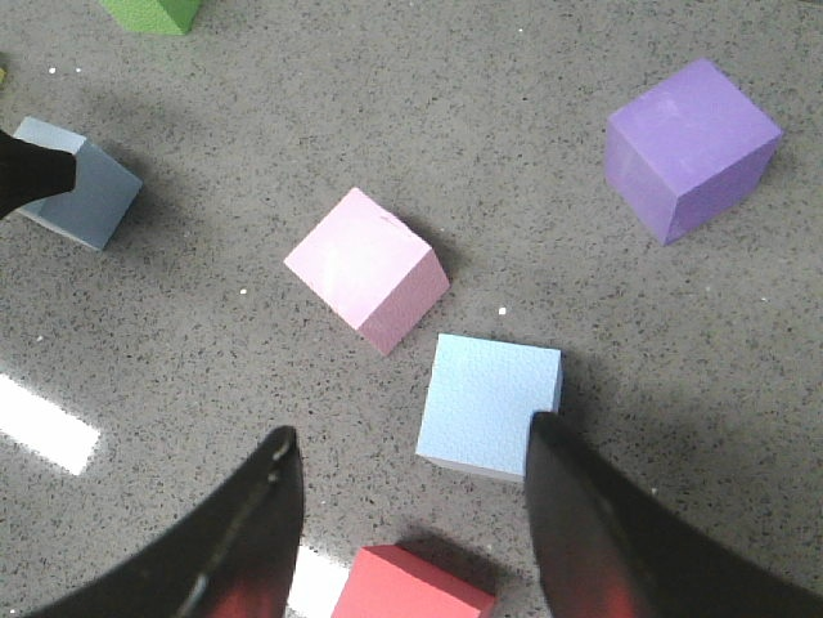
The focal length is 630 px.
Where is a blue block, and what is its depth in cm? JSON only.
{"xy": [490, 385], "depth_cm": 29.6}
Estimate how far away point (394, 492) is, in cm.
35.3
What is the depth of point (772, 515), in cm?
30.9
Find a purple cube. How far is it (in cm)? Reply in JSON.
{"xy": [689, 147], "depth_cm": 31.9}
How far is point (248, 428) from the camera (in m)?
0.39
